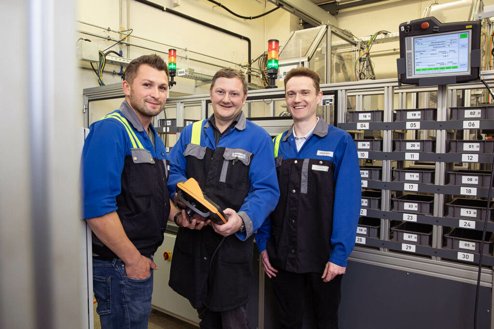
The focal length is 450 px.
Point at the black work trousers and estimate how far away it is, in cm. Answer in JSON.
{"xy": [296, 299], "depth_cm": 218.7}
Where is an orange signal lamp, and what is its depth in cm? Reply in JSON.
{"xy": [272, 61], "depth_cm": 288.0}
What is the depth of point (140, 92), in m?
1.886
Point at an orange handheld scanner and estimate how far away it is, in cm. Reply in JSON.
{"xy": [198, 202], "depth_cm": 181.8}
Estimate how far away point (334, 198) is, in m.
2.105
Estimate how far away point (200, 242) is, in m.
2.035
